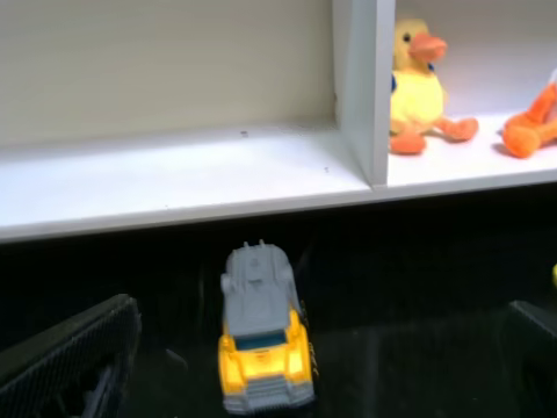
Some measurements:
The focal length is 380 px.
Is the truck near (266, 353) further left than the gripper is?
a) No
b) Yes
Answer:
b
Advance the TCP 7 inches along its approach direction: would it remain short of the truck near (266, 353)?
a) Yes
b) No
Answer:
b
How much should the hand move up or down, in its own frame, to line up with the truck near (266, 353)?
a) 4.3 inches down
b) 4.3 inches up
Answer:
a
